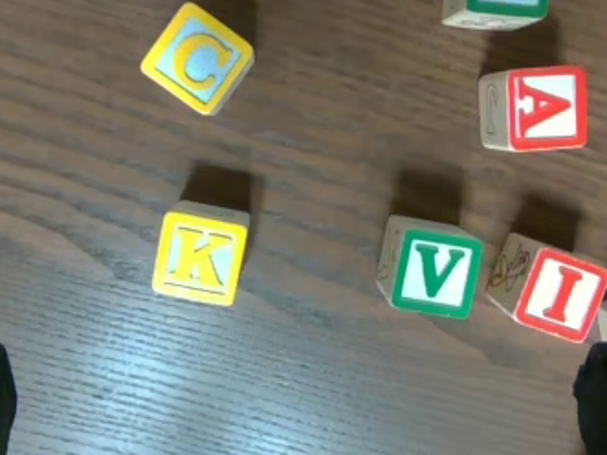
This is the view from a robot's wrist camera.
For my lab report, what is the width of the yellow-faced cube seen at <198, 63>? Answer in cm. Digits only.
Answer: 3.2
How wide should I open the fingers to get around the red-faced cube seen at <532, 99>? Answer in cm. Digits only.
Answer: 3.8
